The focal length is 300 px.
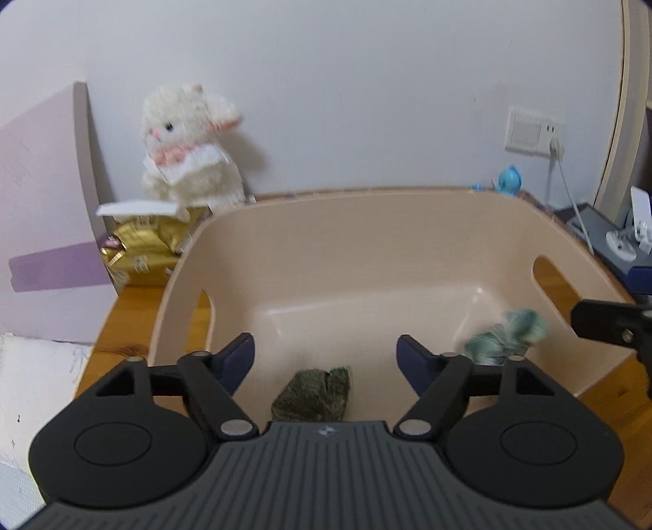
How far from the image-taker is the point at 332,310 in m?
0.30

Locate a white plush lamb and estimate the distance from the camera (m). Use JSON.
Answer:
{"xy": [188, 142], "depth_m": 0.351}

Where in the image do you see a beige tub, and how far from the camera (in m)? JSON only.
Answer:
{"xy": [366, 228], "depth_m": 0.264}

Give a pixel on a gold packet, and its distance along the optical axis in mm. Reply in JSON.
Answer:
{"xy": [142, 248], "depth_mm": 317}

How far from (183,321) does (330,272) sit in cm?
15.1

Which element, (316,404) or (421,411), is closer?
(421,411)

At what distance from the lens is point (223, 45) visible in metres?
0.36

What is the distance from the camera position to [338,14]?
0.34 meters

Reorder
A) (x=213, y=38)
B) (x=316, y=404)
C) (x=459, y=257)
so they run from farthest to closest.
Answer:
(x=213, y=38)
(x=459, y=257)
(x=316, y=404)

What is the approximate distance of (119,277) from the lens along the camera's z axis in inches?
12.89

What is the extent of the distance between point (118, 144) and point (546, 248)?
2.093 feet

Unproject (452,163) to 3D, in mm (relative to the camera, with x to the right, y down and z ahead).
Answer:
(237, -192, 517)

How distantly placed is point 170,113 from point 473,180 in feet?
1.79

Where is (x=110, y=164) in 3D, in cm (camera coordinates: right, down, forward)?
(-40.6, -18.9, 44.0)

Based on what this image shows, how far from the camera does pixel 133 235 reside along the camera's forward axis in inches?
12.64

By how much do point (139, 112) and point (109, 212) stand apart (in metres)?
0.23

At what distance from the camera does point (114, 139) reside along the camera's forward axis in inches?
16.29

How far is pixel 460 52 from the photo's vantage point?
0.39 m

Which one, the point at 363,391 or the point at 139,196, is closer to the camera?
the point at 363,391

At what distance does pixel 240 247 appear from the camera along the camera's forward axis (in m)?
0.25

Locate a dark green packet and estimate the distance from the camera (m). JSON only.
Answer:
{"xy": [313, 393], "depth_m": 0.197}
